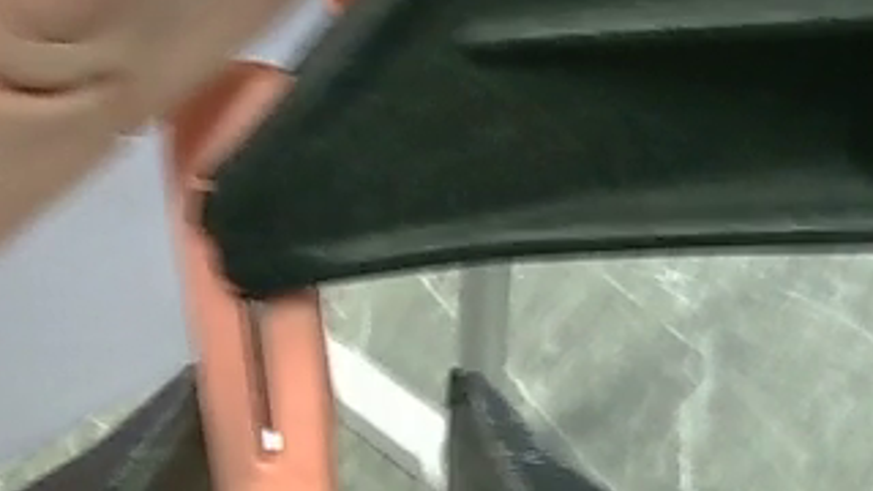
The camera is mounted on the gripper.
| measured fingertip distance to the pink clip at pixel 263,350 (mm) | 25 |
